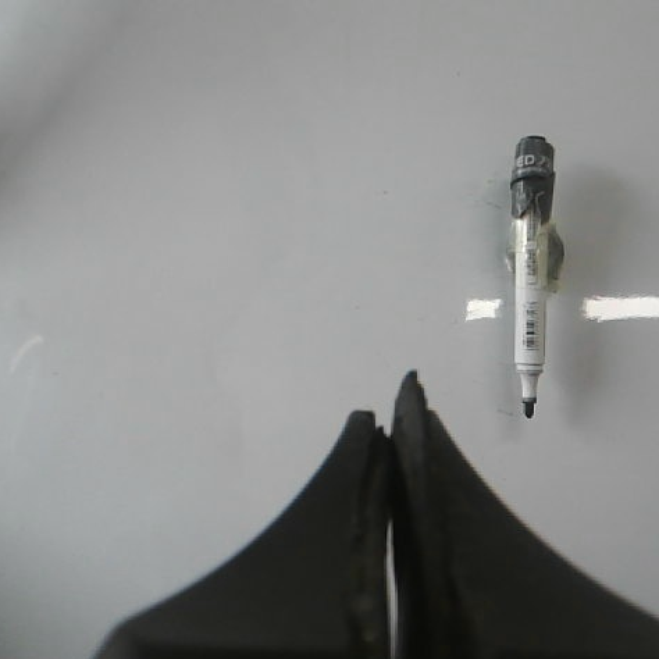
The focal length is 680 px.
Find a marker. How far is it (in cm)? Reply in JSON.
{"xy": [538, 249], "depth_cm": 32.9}
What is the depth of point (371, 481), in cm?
9.6
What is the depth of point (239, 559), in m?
0.070
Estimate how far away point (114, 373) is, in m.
0.357
